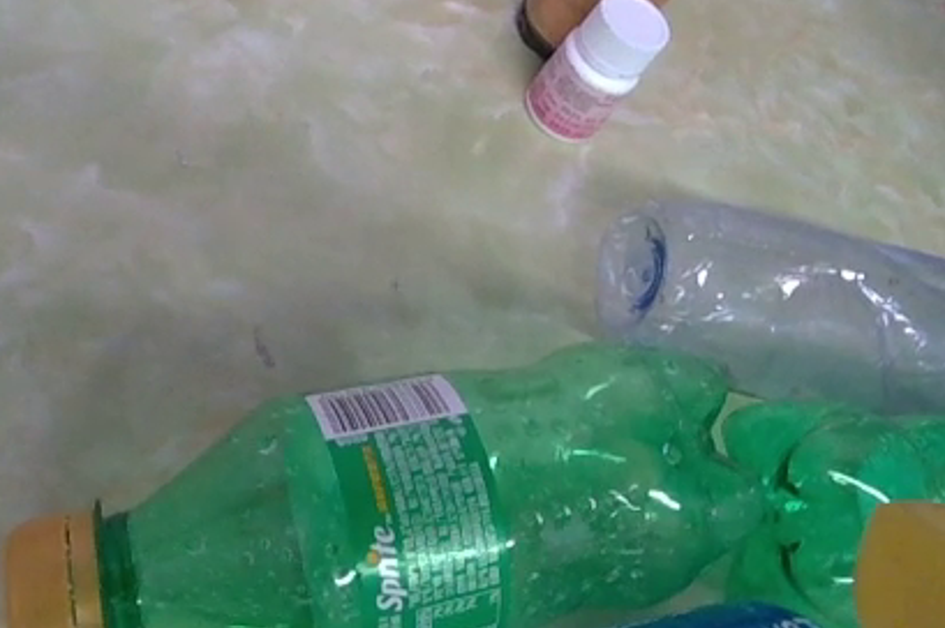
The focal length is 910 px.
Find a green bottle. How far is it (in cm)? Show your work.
Pixel: (412, 520)
Endpoints: (6, 598), (729, 464)
Span in pixels = sqrt((729 - 6)^2 + (598 - 464)^2) = 735 px
True span: about 15.2 cm
Depth = focal length * true span / span in pixels = 910 * 15.2 / 735 = 18.8 cm
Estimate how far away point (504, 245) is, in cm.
29.0
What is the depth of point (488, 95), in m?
0.32
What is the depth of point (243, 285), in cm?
25.0
